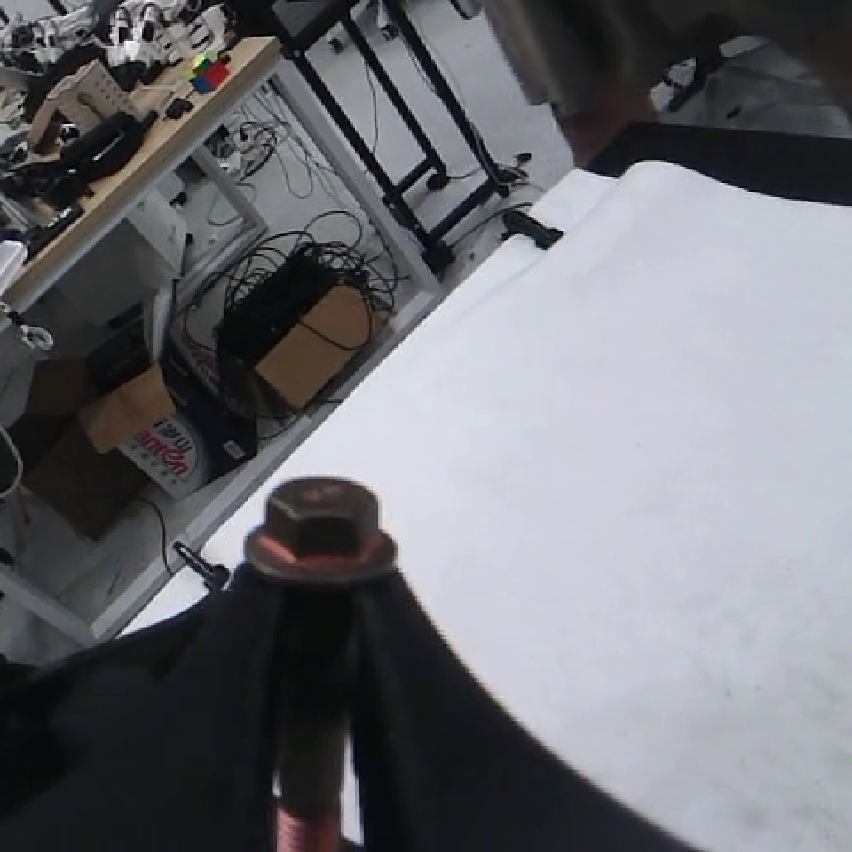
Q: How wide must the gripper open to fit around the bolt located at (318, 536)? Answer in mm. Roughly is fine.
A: around 18 mm
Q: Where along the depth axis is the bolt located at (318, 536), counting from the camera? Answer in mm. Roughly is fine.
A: around 116 mm
